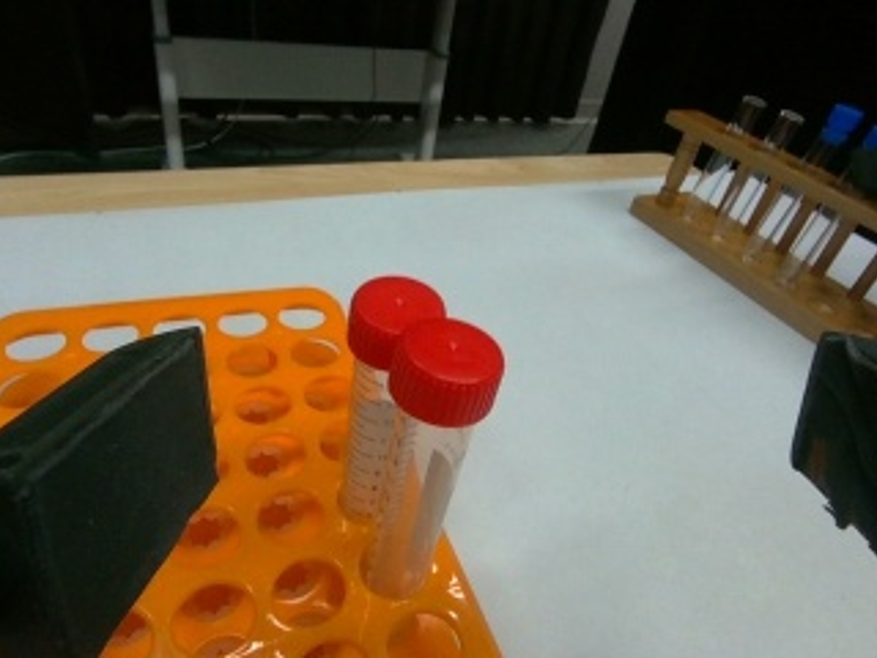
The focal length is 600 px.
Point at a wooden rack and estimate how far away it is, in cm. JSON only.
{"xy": [820, 308], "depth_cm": 39.0}
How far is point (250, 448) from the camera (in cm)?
18.0
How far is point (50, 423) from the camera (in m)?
0.062
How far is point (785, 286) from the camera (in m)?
0.403
